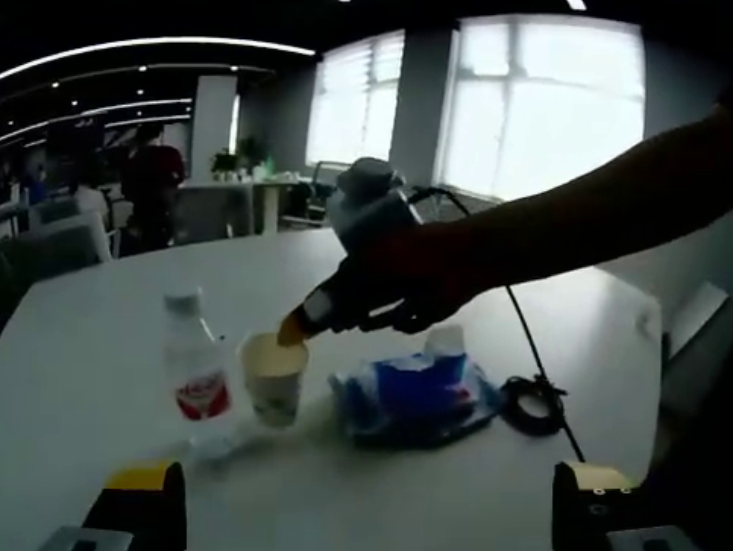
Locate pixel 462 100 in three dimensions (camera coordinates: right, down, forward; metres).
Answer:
(0.864, -1.685, 2.637)

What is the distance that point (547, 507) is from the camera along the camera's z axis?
225mm

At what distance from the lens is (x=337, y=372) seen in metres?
0.422

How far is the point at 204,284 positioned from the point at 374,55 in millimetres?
3883

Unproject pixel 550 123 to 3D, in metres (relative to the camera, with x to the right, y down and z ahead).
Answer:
(1.383, -1.232, 2.002)

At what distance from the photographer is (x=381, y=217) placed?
25.9cm

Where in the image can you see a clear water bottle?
[196,378]

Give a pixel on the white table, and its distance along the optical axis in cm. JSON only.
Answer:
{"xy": [113, 324], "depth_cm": 48.9}

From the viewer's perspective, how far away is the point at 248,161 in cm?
341.5

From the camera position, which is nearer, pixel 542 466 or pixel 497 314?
pixel 542 466

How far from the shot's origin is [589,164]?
1.816 m

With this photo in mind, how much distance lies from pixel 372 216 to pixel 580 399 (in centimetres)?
40.5

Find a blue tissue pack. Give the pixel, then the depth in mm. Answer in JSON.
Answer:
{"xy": [410, 393], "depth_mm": 352}

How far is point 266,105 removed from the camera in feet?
16.682

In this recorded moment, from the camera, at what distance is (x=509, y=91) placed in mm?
2220

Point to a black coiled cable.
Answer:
(531, 406)

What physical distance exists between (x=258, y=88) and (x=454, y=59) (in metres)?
4.118

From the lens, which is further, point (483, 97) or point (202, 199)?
point (483, 97)

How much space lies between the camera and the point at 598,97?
63.45 inches

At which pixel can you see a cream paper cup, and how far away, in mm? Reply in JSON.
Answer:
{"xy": [273, 377], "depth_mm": 283}

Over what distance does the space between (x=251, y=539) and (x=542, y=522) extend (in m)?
0.281

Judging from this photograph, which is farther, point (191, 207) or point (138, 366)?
point (191, 207)
